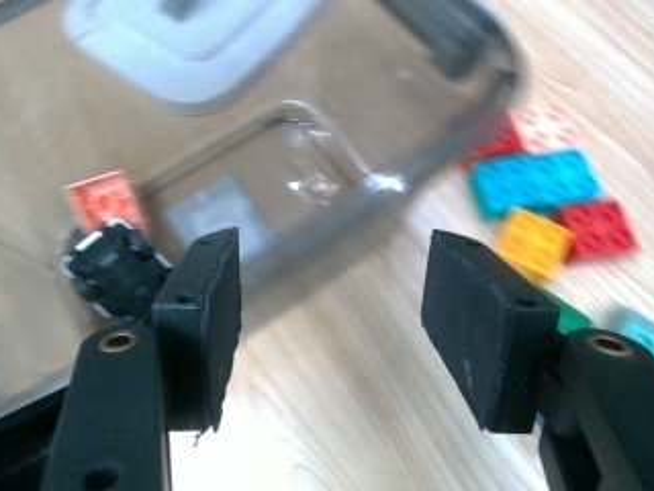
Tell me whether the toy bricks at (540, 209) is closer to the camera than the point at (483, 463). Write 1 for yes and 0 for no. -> 0
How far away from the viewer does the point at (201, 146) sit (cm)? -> approx. 29.7 cm
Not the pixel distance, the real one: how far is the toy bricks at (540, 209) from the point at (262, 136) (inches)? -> approx. 7.0 in
